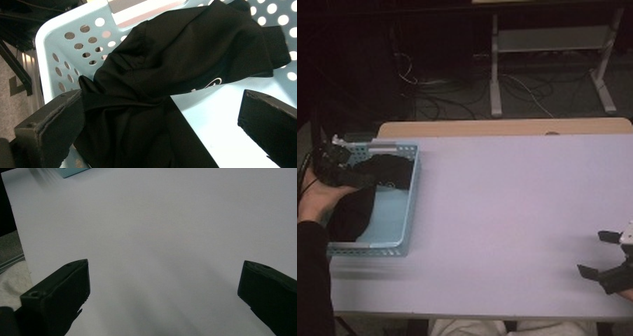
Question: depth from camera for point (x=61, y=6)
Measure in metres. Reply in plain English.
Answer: Along the camera's viewing axis, point (x=61, y=6) is 1.046 metres out.

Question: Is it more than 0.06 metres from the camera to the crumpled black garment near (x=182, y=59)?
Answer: Yes

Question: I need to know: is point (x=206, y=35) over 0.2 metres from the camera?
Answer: No

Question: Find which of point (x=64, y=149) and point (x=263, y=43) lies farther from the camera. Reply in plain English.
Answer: For point (x=64, y=149) versus point (x=263, y=43), the deeper object is point (x=263, y=43).

